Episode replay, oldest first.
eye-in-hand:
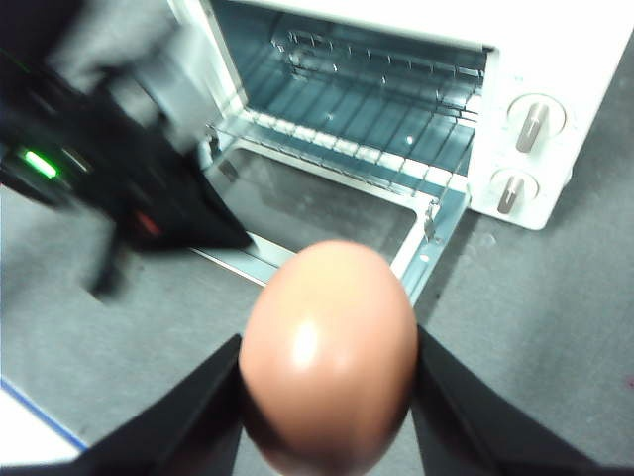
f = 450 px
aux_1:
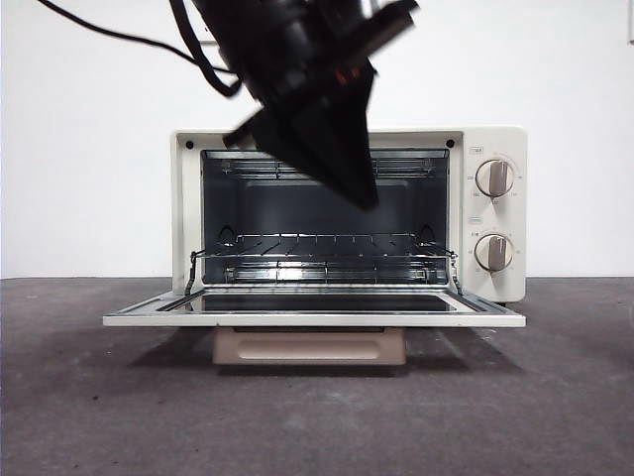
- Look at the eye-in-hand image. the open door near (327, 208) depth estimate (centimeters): 47.4
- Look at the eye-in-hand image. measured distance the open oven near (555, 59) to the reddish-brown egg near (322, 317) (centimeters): 24.8
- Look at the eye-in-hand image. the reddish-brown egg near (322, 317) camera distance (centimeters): 9.2
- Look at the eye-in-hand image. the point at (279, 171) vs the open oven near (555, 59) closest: open oven near (555, 59)
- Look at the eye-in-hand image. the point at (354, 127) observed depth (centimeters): 50.4
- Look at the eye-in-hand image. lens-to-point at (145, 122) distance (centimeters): 24.6
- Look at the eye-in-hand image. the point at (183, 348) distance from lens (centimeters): 41.5
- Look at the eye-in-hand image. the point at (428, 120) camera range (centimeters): 48.7
